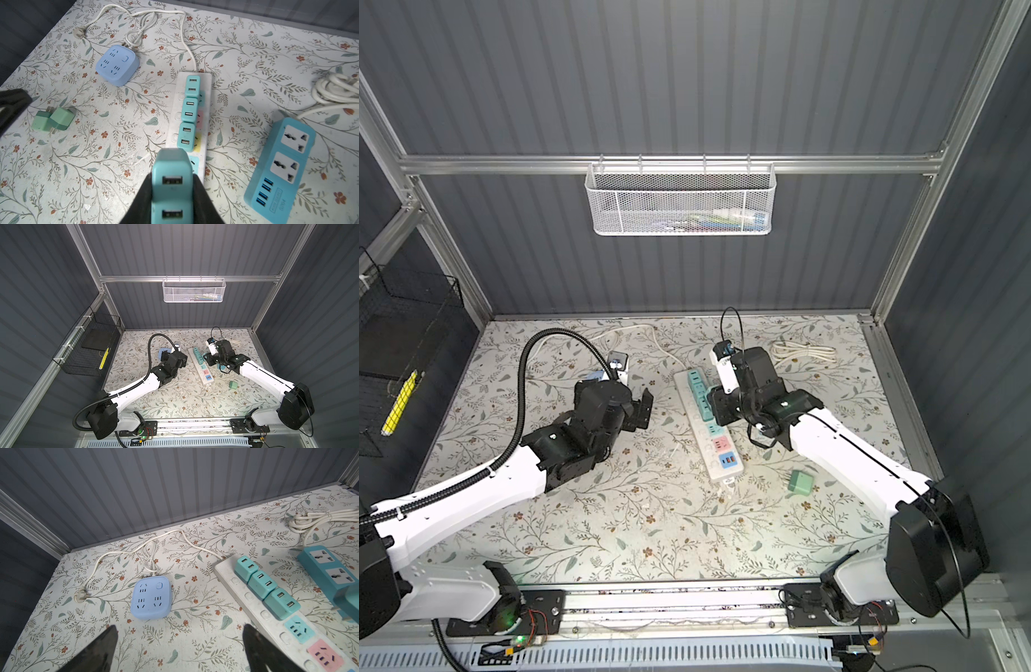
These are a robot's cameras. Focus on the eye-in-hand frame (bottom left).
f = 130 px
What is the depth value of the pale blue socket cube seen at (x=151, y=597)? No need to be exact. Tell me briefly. The pale blue socket cube seen at (x=151, y=597) sits about 31 centimetres away.
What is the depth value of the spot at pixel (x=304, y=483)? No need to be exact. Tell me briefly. The spot at pixel (x=304, y=483) sits about 50 centimetres away.
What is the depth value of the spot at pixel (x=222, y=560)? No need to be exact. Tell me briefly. The spot at pixel (x=222, y=560) sits about 37 centimetres away.
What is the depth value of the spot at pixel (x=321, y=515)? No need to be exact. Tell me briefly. The spot at pixel (x=321, y=515) sits about 37 centimetres away.
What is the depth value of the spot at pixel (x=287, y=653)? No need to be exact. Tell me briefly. The spot at pixel (x=287, y=653) sits about 21 centimetres away.
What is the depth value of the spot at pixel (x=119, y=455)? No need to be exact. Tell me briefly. The spot at pixel (x=119, y=455) sits about 36 centimetres away.
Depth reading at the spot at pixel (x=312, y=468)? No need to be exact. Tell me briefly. Somewhere near 46 centimetres.
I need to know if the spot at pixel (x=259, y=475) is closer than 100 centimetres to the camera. Yes
